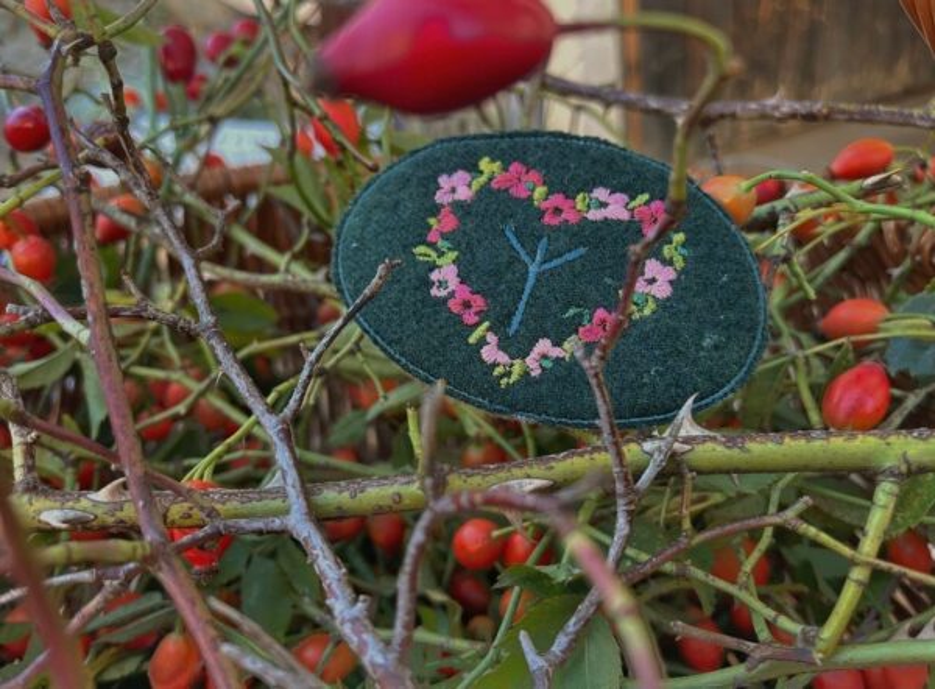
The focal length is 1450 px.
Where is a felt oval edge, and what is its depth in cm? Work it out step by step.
Location: (533, 416)
Edges: (337, 236), (764, 342)
Size in the image = sqrt((764 - 337)^2 + (342 - 236)^2) = 440 px
True size: about 9.5 cm
Distance = focal length * true size / size in the image = 1450 * 9.5 / 440 = 31.3 cm
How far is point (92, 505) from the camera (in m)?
0.283
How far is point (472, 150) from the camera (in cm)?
34.6
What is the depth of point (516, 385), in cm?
30.7
